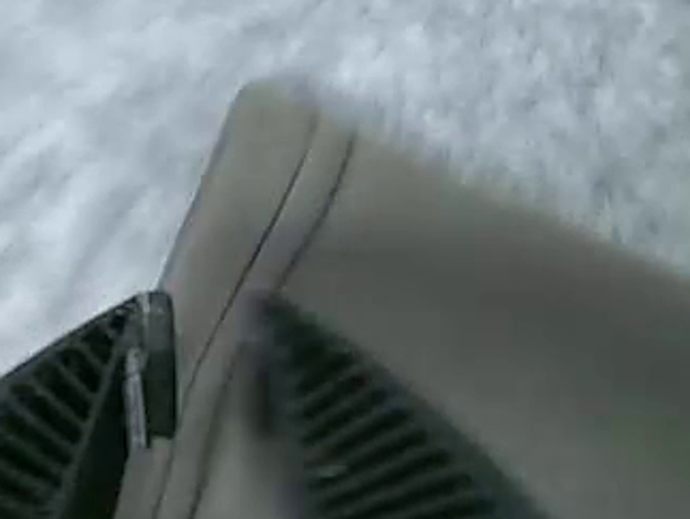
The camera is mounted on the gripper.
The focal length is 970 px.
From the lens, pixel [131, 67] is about 14 centimetres away.
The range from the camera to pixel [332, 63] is 15 centimetres.
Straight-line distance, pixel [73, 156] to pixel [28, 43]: 2 centimetres.
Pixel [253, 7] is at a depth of 15 centimetres.
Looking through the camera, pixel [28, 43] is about 14 centimetres away.
